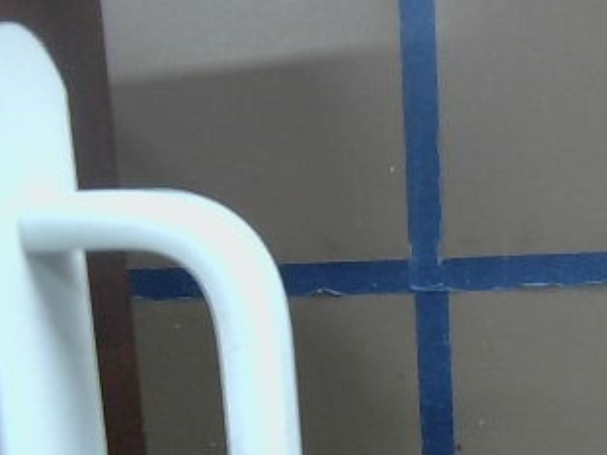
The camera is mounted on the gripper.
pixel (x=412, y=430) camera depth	262 mm
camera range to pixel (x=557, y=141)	249 mm
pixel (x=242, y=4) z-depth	268 mm
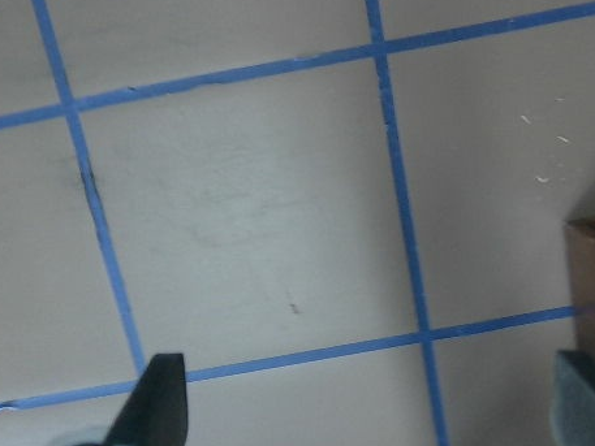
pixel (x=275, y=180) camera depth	482 mm
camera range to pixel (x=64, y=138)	475 mm
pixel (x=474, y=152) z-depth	474 mm
